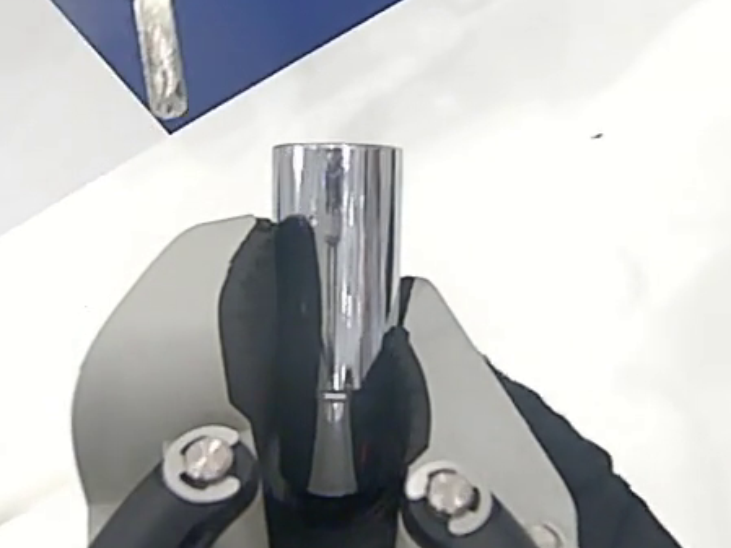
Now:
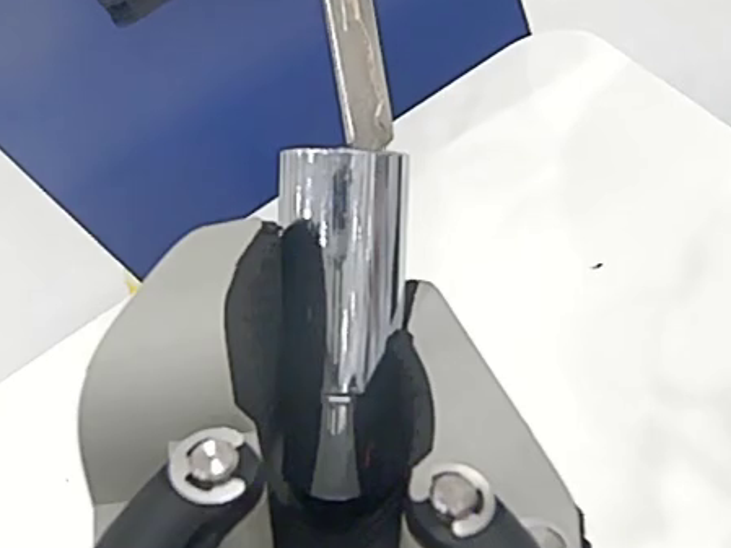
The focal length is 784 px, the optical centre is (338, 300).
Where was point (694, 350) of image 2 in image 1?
[679, 215]
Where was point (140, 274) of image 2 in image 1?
[174, 125]
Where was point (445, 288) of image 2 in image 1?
[453, 146]
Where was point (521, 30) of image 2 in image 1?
out of view
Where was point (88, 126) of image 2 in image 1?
out of view
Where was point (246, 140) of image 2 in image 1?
out of view
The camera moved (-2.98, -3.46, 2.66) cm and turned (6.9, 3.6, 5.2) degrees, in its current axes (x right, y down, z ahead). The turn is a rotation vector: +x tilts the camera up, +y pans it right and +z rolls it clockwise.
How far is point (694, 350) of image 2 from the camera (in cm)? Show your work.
Same point in image 1: (679, 215)
Lens distortion: small
With the camera's turn undone = (679, 215) rotated by (-6.9, -3.6, -5.2) degrees = (615, 283)
Parallax in x = 615 - 694 = -79 px
Pixels from centre = 615 - 338 = 277 px
Depth = (focal length * move right - pixels from centre * move ahead) / parallax = (784 * (-2.98) - 277 * 2.66) / (-79) = (-2336.32 - 736.82) / (-79) = -3073.14 / (-79) = 38.9 cm
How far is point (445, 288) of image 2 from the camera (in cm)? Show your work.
Same point in image 1: (453, 146)
Lens distortion: small
With the camera's turn undone = (453, 146) rotated by (-6.9, -3.6, -5.2) degrees = (392, 236)
Parallax in x = 392 - 445 = -53 px
Pixels from centre = 392 - 338 = 54 px
Depth = (focal length * move right - pixels from centre * move ahead) / parallax = (784 * (-2.98) - 54 * 2.66) / (-53) = (-2336.32 - 143.64) / (-53) = -2479.96 / (-53) = 46.8 cm
